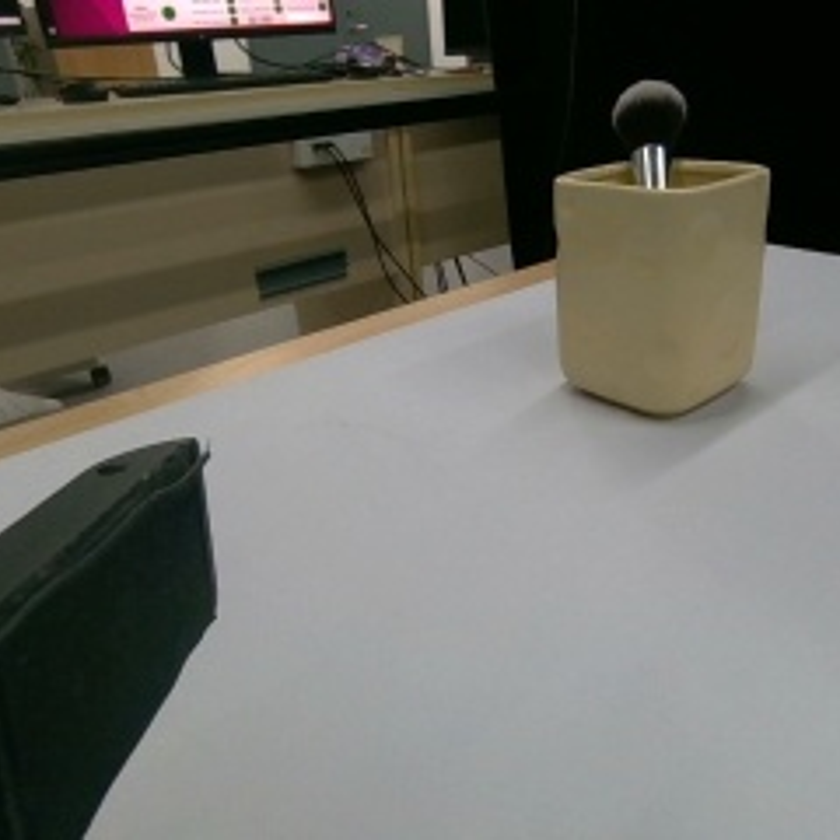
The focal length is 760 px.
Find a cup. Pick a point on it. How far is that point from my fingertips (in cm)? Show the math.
Where the fingertips would meet: at (559, 464), depth ≈ 11.2 cm
Cup: at (659, 278), depth ≈ 32.9 cm
Forward = object depth - fingertip depth = 32.9 - 11.2 = 21.7 cm
Right of the fingertips ≈ 6.4 cm
Down from the fingertips ≈ -6.8 cm
Distance = sqrt(forward^2 + right^2 + down^2) = sqrt(21.7^2 + 6.4^2 + (-6.8)^2) = 23.6 cm
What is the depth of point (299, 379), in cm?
43.9
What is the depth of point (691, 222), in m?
0.317
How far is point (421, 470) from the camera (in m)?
0.334
